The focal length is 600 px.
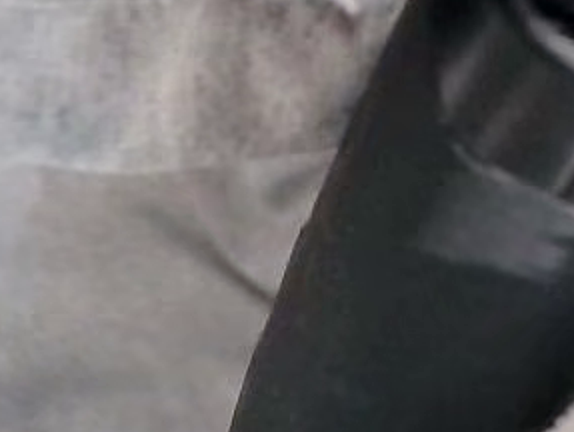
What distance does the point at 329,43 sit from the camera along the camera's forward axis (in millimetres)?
69

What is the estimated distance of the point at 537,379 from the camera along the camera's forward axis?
0.214 ft

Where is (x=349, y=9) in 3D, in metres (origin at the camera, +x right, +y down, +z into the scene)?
(0.007, -0.024, 0.068)

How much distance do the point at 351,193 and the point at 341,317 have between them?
0.014 meters

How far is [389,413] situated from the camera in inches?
2.72

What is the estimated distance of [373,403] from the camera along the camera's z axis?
6.9 cm

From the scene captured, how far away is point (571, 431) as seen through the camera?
0.209 ft

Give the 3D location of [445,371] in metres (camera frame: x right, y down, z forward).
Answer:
(0.017, 0.016, 0.065)

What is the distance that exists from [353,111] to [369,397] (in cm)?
3.2

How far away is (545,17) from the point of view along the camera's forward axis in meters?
0.055

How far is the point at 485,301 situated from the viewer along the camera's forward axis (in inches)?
2.39

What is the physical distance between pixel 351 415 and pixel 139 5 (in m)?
0.055

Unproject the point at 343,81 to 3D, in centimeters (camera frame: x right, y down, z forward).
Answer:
(0.7, -1.6, 7.0)

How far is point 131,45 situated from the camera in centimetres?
7.4

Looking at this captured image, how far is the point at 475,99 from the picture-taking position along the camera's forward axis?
0.053 meters
